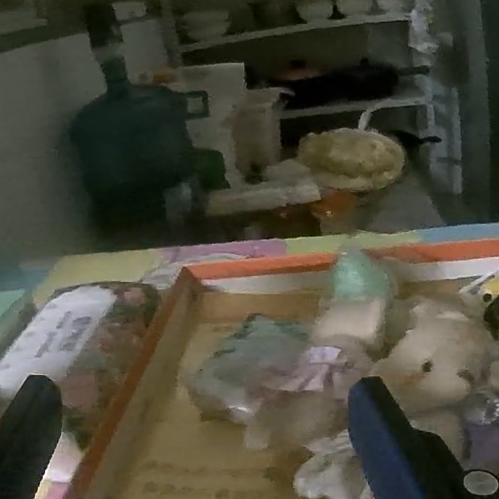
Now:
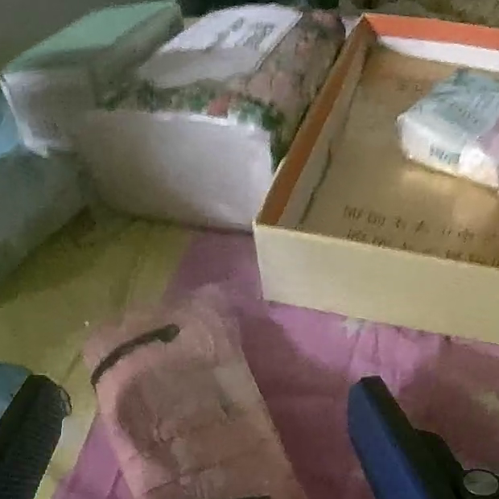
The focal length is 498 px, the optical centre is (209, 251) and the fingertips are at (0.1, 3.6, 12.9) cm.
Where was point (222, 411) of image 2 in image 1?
out of view
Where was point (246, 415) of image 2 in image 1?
out of view
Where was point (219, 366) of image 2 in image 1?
out of view
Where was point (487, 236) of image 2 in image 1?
[252, 471]
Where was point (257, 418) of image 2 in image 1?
out of view
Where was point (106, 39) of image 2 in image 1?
out of view
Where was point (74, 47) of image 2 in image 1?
out of view
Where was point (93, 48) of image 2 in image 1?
out of view
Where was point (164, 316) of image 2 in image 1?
out of view
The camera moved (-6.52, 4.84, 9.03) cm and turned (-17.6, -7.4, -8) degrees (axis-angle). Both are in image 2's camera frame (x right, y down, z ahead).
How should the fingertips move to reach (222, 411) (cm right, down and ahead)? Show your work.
Same point in image 1: out of view, so can't triangulate
Estimated depth ≈ 12.8 cm
Right of the camera ≈ 0.3 cm
Down from the camera ≈ 4.3 cm
Offset = (right, down, depth) - fingertips = (0.3, 4.3, 12.8) - (0.1, 3.6, 12.9) = (0.2, 0.7, -0.1) cm
If I closed now, would that point be between the fingertips? yes
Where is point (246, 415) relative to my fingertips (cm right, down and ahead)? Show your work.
Same point in image 1: out of view, so can't triangulate
Estimated depth ≈ 12.7 cm
Right of the camera ≈ 1.0 cm
Down from the camera ≈ 4.4 cm
Offset = (right, down, depth) - fingertips = (1.0, 4.4, 12.7) - (0.1, 3.6, 12.9) = (0.9, 0.8, -0.2) cm
If I closed now, would that point be between the fingertips? yes
